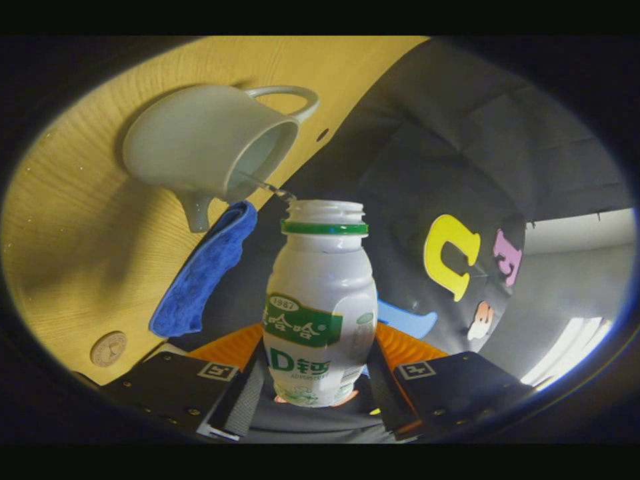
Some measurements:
Along the camera's viewing axis, the spot at pixel (443, 235) is 22.7 in out.
Seen from the camera, the spot at pixel (299, 183) lies at a depth of 21.8 in.
From the lens, the spot at pixel (346, 298) is about 3.3 in away.
Out of the spot at pixel (286, 323) and the spot at pixel (453, 221), closest to the camera is the spot at pixel (286, 323).
The spot at pixel (375, 175) lies at a distance from the spot at pixel (286, 323) of about 25.1 in.
